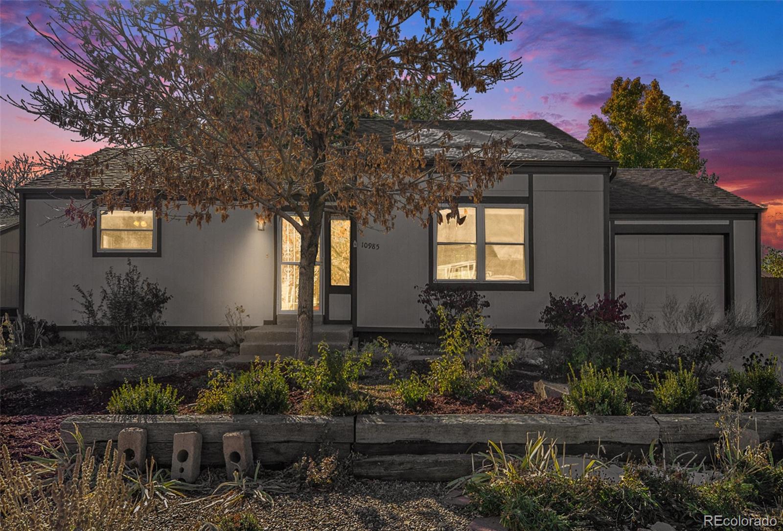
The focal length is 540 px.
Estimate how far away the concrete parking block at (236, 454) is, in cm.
374.4
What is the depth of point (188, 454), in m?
3.770
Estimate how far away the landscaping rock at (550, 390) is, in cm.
498.6
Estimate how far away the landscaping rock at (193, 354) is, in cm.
865.6
